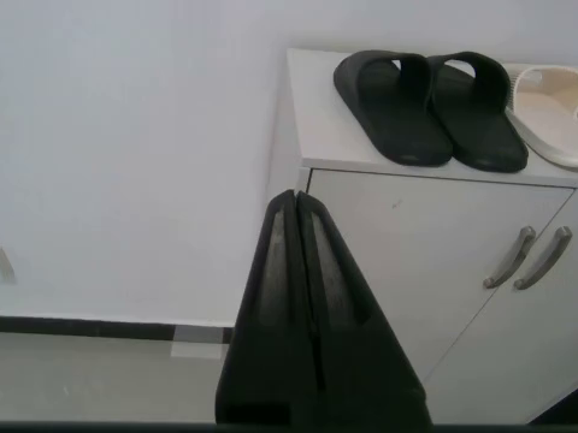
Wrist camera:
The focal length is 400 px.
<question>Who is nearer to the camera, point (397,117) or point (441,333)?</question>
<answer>point (397,117)</answer>
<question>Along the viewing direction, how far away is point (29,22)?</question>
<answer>~0.514 m</answer>
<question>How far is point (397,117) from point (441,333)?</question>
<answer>~0.314 m</answer>
